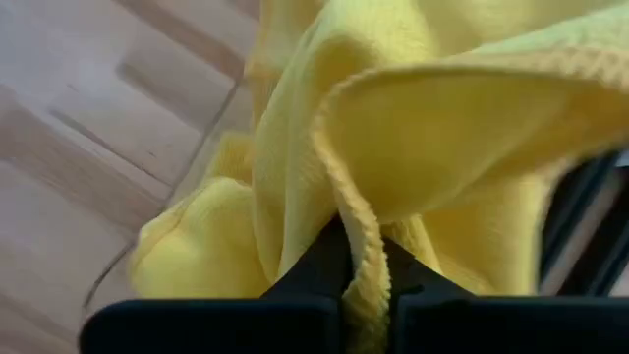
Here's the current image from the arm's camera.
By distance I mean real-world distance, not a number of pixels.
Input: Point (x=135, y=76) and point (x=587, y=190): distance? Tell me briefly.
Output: It comes to 354 mm.
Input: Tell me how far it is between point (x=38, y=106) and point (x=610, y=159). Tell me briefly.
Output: Just about 430 mm.
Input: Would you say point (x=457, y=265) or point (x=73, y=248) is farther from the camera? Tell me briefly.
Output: My answer is point (x=73, y=248).
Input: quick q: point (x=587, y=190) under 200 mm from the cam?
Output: no
